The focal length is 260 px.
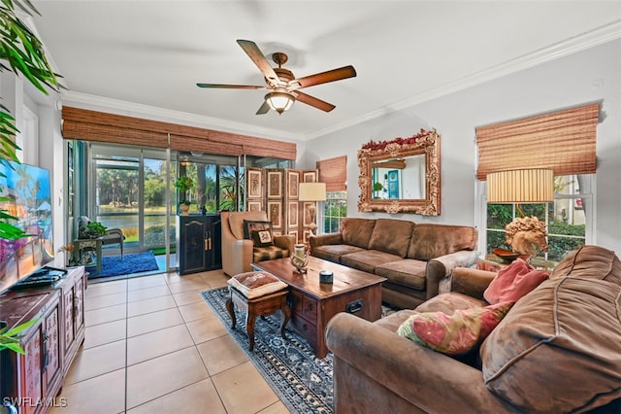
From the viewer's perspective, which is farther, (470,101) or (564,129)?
(470,101)

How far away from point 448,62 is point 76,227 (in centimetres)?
605

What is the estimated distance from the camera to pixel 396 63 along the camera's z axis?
9.02 ft

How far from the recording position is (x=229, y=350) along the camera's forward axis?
2.12m

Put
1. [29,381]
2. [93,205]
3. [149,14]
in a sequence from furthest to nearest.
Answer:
[93,205]
[149,14]
[29,381]

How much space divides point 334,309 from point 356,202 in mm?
2791

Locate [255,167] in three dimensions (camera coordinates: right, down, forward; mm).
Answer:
(-1095, -785, 5215)

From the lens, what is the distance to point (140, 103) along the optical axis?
3893mm

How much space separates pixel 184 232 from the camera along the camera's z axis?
4.16 metres

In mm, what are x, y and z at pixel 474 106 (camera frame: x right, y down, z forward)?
(1934, -1181, 3068)

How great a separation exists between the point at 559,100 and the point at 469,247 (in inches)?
64.2

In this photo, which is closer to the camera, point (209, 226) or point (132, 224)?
point (209, 226)

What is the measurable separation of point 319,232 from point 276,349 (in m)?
3.48

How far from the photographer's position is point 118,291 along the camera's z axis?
136 inches

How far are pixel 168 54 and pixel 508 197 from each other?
3404 mm

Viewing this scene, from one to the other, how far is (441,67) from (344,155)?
2.22 m

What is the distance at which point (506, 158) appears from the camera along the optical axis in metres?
2.79

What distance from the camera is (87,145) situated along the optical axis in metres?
5.33

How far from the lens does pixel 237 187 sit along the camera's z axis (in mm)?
5031

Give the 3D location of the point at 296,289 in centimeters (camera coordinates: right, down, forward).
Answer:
(-12, 68, 218)

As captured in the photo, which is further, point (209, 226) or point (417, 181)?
point (209, 226)

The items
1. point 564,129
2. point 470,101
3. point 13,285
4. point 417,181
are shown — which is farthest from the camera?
point 417,181

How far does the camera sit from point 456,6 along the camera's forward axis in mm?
1939
